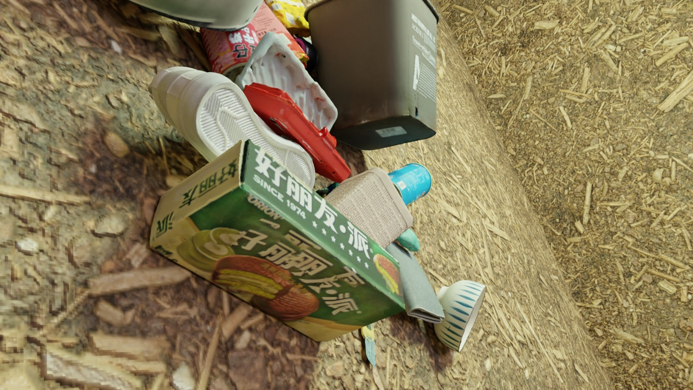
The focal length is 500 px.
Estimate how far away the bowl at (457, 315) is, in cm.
81.8
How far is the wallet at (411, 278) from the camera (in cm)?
77.6
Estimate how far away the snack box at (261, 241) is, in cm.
47.9
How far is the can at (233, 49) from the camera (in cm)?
61.3
